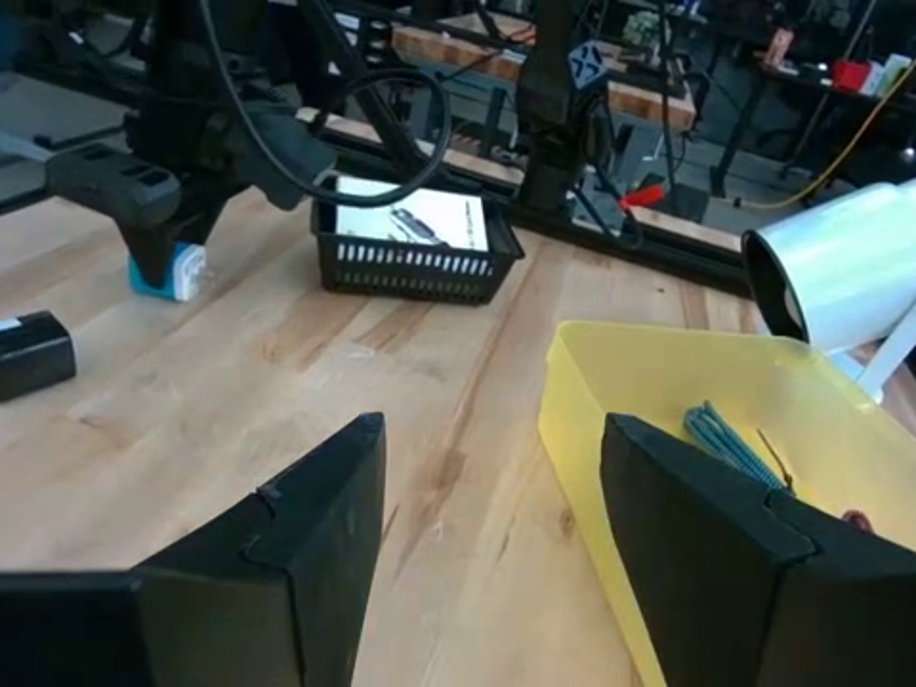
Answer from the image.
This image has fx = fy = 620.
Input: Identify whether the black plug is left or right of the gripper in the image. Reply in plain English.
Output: left
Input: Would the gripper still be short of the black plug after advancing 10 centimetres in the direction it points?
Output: Yes
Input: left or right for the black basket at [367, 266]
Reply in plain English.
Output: From what I can see, left.
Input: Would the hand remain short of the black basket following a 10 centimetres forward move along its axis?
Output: Yes
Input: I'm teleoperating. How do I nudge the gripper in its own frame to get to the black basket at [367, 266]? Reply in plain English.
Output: It's 6.7 centimetres to the left, 5.1 centimetres down and 33.7 centimetres forward.
